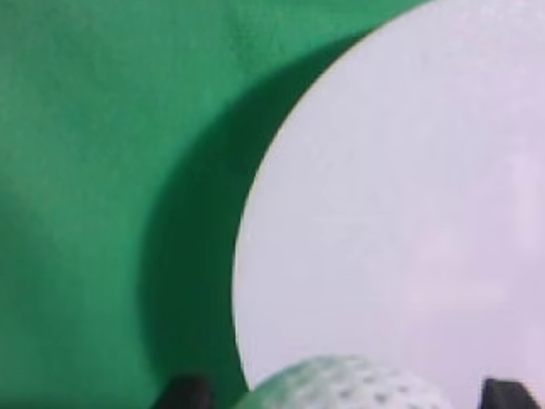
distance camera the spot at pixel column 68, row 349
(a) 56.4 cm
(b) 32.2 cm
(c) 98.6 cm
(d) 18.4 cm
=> (d)
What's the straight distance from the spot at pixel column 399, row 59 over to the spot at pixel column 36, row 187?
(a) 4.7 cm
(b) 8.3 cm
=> (b)
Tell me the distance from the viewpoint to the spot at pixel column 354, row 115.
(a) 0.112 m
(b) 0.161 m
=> (b)
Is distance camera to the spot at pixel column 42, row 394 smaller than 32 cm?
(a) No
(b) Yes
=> (b)
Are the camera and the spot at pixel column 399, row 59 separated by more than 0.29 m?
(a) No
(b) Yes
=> (a)
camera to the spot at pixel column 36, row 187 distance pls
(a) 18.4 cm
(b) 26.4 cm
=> (a)
